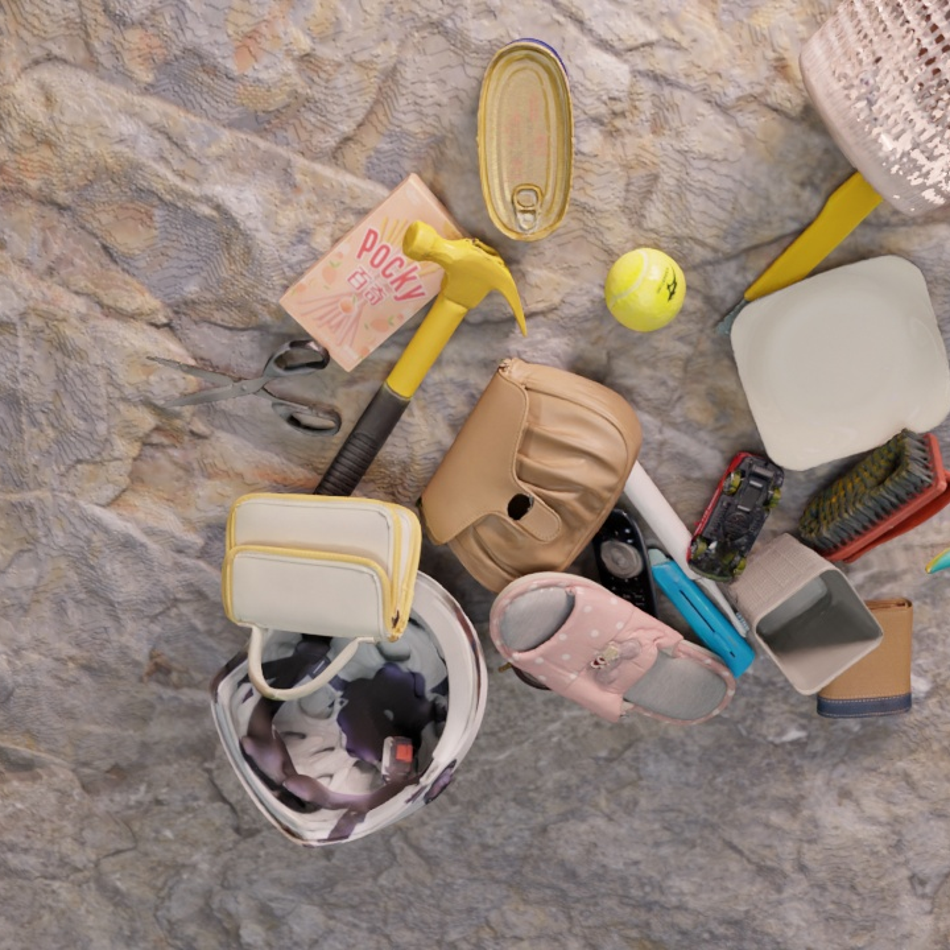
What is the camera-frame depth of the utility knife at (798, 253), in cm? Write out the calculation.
Edges: (720, 333), (869, 185)
Physical size across the line of sight ≈ 17.0 cm
Size in pixels = √((869 - 720)² + (333 - 185)²) = 210 px
Focal length ≈ 1210 px
Depth = focal length × physical size / size in pixels = 1210 × 17.0 / 210 = 98.0 cm
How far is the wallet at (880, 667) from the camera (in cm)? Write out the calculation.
Edges: (869, 600), (868, 716)
Physical size across the line of sight ≈ 10.9 cm
Size in pixels = √((869 - 868)² + (716 - 600)²) = 116 px
Depth = focal length × physical size / size in pixels = 1210 × 10.9 / 116 = 113.7 cm
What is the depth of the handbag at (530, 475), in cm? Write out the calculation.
Edges: (599, 382), (478, 582)
Physical size across the line of sight ≈ 19.9 cm
Size in pixels = √((599 - 478)² + (582 - 382)²) = 234 px
Depth = focal length × physical size / size in pixels = 1210 × 19.9 / 234 = 102.9 cm
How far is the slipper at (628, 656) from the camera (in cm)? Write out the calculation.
Edges: (501, 591), (711, 717)
Physical size across the line of sight ≈ 21.7 cm
Size in pixels = √((711 - 501)² + (717 - 591)²) = 245 px
Depth = focal length × physical size / size in pixels = 1210 × 21.7 / 245 = 107.2 cm
